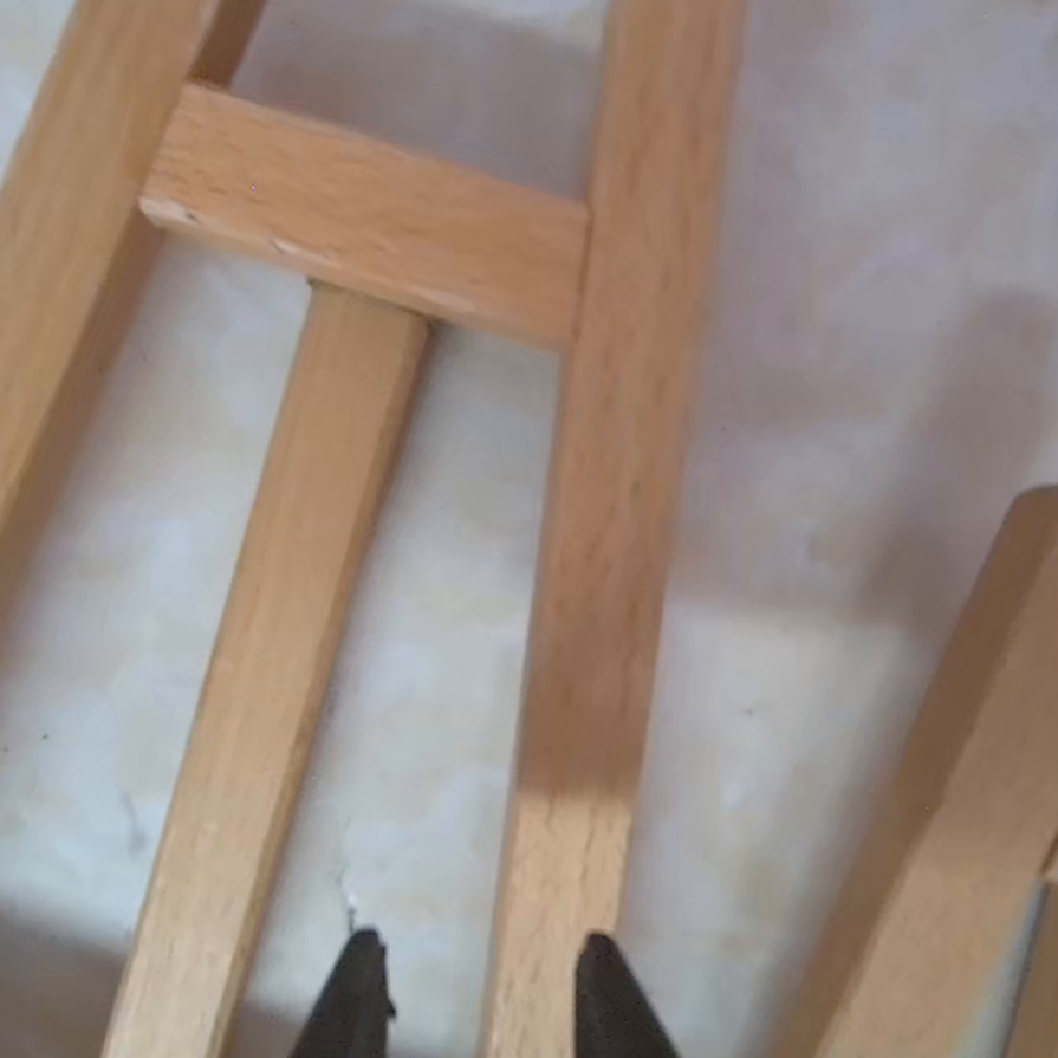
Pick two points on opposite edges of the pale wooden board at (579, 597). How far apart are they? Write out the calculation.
Physical size: about 1.9 cm
Opposite edges: (534, 591), (661, 608)
Size in the image = sqrt((661 - 534)^2 + (608 - 591)^2) = 128 px
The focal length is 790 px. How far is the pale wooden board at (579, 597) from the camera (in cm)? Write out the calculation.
Depth = focal length * physical size / size in the image = 790 * 1.9 / 128 = 11.7 cm
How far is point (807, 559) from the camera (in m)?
0.150
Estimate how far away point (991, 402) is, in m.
0.149
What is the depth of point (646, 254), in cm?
11.9
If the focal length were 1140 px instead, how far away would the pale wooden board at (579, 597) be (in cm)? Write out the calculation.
Depth = focal length * physical size / size in the image = 1140 * 1.9 / 128 = 16.9 cm
